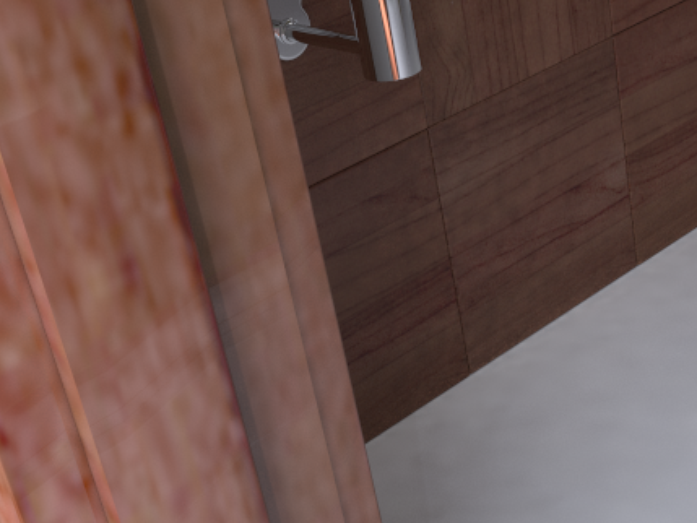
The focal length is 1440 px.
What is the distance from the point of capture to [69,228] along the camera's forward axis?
0.51 metres

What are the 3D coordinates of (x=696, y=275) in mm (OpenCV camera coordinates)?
(447, 18, 1824)

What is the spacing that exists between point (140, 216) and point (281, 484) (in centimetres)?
17

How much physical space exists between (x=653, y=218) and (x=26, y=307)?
145 cm

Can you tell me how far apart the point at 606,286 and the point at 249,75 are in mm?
1319

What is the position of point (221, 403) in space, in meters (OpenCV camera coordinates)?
(-0.05, 0.06, 0.57)

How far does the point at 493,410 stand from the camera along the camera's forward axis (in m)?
1.63

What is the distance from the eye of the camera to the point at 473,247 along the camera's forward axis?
5.45 ft

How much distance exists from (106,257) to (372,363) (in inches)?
42.9

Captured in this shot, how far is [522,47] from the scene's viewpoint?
5.38 feet

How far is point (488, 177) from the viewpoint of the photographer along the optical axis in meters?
1.65

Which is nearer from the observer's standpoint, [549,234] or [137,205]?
[137,205]

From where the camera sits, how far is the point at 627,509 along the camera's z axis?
1.42 m

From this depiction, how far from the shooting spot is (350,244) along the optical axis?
1.54 metres

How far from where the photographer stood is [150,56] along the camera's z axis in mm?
545

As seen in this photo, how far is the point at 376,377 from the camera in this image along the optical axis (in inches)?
63.2

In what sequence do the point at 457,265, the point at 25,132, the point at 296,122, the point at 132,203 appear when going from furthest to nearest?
the point at 457,265 → the point at 296,122 → the point at 132,203 → the point at 25,132

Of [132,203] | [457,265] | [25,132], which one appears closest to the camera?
[25,132]

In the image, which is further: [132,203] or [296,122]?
[296,122]

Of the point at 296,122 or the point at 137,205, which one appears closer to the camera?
the point at 137,205

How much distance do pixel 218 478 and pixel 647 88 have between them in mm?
1337

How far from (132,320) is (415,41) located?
2.61 ft

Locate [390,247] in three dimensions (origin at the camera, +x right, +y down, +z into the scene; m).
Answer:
(0.05, -0.01, 1.58)
